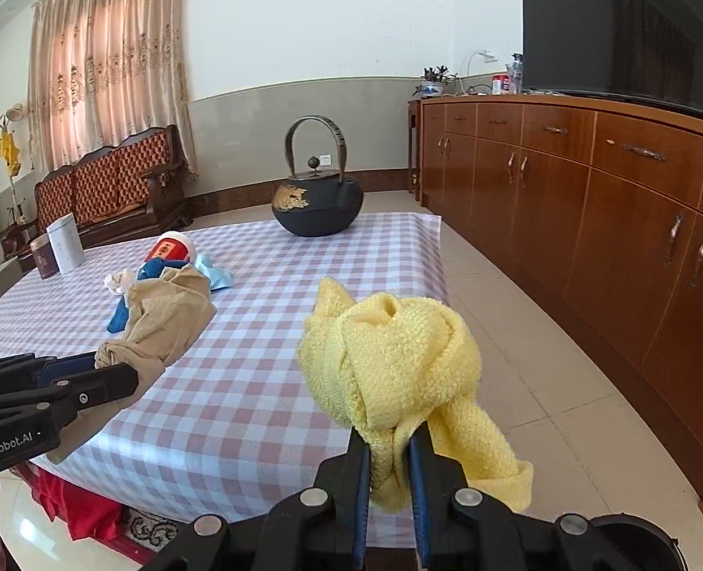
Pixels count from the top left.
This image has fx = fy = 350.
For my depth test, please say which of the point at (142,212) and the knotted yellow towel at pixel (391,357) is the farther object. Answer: point at (142,212)
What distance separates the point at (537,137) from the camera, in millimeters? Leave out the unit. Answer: 1000
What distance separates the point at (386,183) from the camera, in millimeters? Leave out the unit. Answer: 2780
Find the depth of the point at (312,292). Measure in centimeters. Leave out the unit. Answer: 38.1
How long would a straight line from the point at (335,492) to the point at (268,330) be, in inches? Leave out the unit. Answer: 10.1
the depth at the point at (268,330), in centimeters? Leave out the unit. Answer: 32.2
